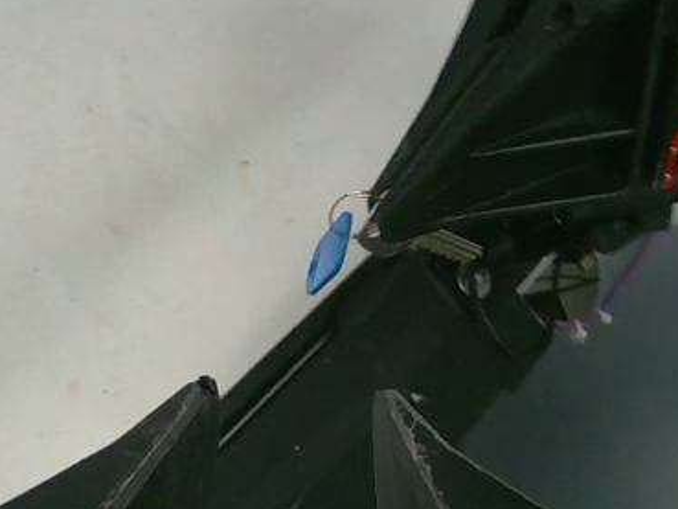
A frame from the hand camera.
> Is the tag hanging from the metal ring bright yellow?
No, the tag on the ring is blue.
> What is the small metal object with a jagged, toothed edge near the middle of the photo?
A key
> Let me know the depth of the spot at pixel (83,168). Answer in inches.
approx. 17.7 in
> How far from the camera would you say the blue tag at pixel (329,254) is? Answer in inches.
approx. 10.0 in
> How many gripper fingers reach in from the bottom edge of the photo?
Two gripper fingers reach in from the bottom edge.
